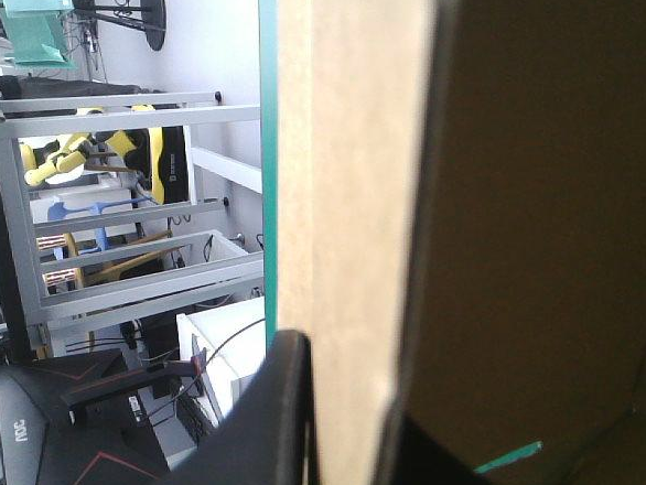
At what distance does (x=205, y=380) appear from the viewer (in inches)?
61.02

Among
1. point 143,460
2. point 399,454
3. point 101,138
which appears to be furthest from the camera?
point 101,138

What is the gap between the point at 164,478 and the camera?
0.07 m

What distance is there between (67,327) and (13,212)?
1.225 feet

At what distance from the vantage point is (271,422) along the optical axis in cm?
8.0

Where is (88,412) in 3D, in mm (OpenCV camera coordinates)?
(-560, 407, 1317)

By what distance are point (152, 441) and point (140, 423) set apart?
73mm

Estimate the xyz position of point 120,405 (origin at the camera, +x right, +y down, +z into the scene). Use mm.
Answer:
(-501, 402, 1362)

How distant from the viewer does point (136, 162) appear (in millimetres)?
3370

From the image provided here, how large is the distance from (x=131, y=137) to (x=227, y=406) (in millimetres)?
2433

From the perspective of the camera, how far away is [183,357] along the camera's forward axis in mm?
1714

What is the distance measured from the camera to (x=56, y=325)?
1.62 m

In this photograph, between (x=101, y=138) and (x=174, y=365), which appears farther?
(x=101, y=138)

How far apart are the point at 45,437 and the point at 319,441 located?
1365mm

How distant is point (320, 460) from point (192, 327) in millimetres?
1623

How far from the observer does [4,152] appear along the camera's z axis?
1495mm

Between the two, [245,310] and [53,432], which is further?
[245,310]

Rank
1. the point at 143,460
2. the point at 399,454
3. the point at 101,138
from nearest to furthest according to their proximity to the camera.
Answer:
1. the point at 399,454
2. the point at 143,460
3. the point at 101,138

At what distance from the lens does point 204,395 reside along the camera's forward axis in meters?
1.57

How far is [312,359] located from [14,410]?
1.46m

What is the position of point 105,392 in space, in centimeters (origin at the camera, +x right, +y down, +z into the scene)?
(-52.2, 36.1, 131.8)

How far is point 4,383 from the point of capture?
1.40 meters
